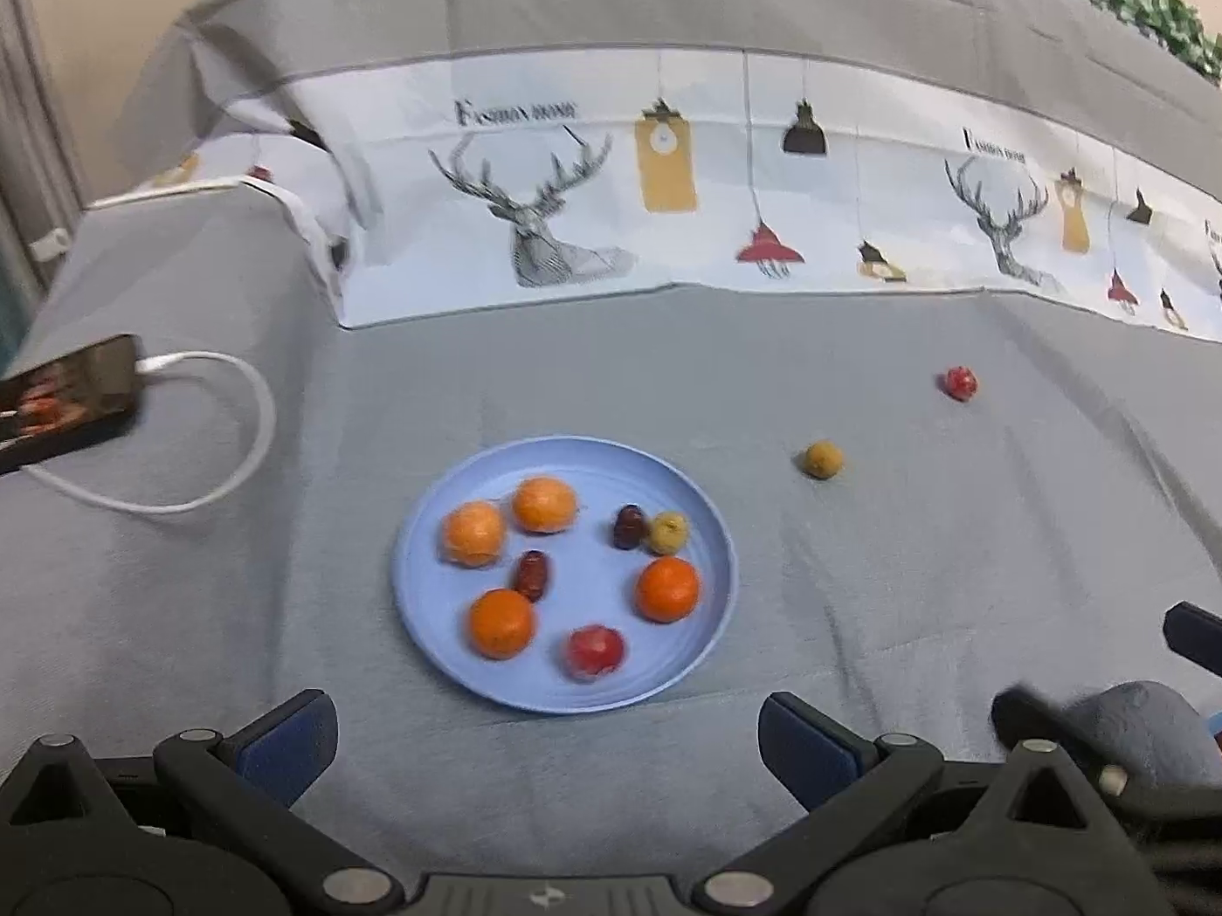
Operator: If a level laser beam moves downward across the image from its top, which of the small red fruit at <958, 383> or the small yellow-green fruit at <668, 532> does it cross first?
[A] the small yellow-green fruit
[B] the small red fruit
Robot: B
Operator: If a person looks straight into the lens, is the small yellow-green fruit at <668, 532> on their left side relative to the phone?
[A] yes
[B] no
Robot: A
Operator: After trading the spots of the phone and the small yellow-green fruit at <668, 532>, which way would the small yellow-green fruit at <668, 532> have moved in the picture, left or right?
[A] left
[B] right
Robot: A
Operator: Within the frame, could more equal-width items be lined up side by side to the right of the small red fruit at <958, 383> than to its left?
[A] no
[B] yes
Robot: A
